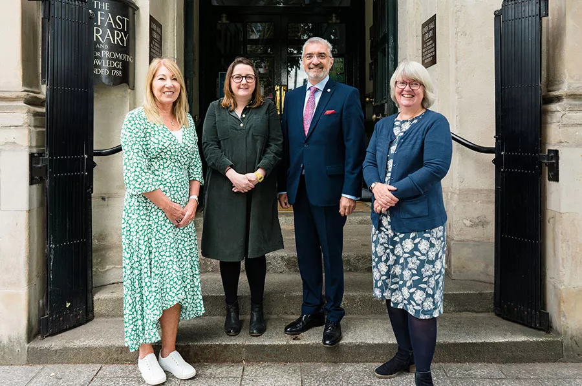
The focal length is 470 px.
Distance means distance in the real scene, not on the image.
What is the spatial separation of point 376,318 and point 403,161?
4.89ft

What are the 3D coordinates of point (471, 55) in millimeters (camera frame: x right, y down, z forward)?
(1545, -1178, 4020)

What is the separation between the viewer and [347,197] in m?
3.11

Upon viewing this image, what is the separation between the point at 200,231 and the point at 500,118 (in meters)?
3.18

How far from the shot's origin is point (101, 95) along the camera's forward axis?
404 centimetres

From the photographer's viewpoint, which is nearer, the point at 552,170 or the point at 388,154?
the point at 388,154

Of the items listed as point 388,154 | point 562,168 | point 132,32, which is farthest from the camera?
point 132,32

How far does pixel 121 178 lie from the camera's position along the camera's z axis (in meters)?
4.12

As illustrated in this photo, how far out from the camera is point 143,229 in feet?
9.42

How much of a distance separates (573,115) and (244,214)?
2.40m

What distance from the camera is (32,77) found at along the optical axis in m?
3.44

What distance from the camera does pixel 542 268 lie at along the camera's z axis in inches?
139

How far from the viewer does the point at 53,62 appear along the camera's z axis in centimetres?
336

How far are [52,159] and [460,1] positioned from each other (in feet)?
11.5

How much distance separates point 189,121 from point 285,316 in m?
1.69

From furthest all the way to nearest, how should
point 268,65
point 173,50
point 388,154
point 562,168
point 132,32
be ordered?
1. point 268,65
2. point 173,50
3. point 132,32
4. point 562,168
5. point 388,154

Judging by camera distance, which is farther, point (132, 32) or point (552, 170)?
point (132, 32)

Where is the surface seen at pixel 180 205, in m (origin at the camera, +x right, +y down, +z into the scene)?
(-0.70, 0.08, 2.99)

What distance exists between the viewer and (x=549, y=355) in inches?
130

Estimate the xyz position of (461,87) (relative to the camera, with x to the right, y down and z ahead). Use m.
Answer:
(1.46, -0.90, 4.04)

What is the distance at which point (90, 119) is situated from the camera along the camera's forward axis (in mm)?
3568

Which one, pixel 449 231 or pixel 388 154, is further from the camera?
pixel 449 231

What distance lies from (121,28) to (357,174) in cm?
237
